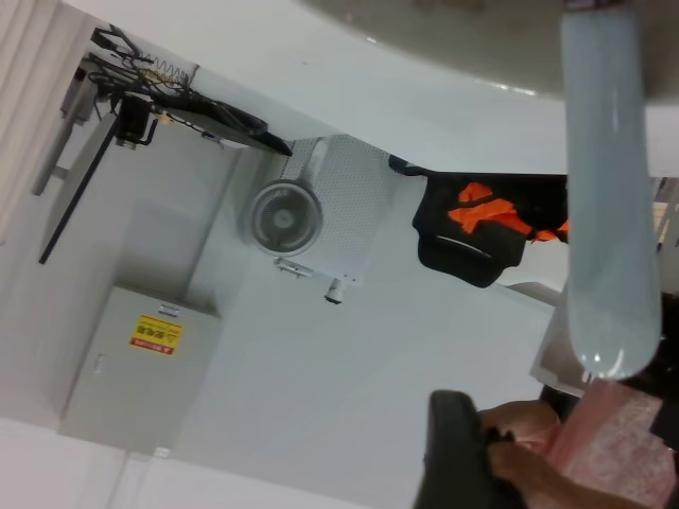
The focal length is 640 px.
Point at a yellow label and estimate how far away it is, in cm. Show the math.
Pixel: (154, 334)
Endpoints: (135, 328), (178, 342)
Size in the image = sqrt((178 - 135)^2 + (342 - 328)^2) = 45 px
Actual size: about 16.6 cm
Depth = focal length * actual size / size in the image = 640 * 16.6 / 45 = 236.1 cm
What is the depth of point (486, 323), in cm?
278.3
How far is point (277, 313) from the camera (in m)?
2.56
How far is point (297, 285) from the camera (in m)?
2.56
